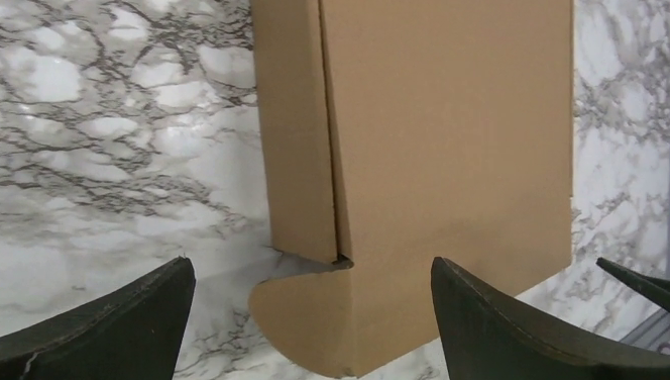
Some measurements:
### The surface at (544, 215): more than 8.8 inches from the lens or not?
Yes

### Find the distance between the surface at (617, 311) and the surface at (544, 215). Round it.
About 37 centimeters apart.

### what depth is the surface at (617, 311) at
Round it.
Its depth is about 61 centimeters.

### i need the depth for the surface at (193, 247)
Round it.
25 centimeters.

